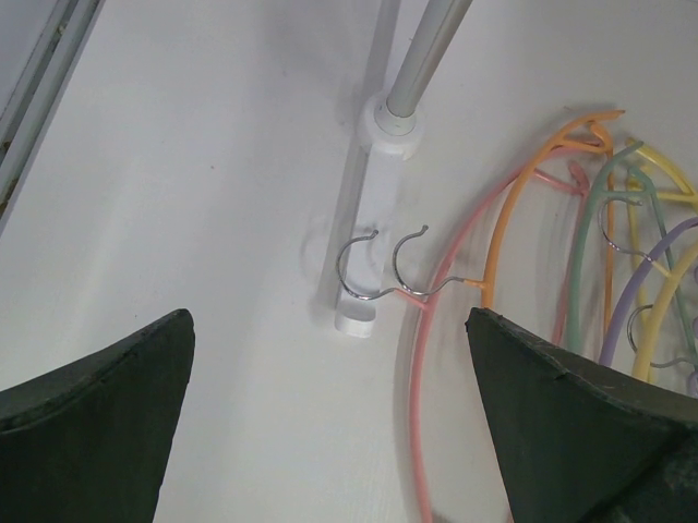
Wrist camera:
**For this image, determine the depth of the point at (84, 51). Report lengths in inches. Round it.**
16 inches

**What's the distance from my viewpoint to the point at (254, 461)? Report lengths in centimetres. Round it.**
34 centimetres

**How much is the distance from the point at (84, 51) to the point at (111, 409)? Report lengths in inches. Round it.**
17 inches

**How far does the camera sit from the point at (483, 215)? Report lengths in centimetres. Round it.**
42 centimetres

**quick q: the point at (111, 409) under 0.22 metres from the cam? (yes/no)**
Yes

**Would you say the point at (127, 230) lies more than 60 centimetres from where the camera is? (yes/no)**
No

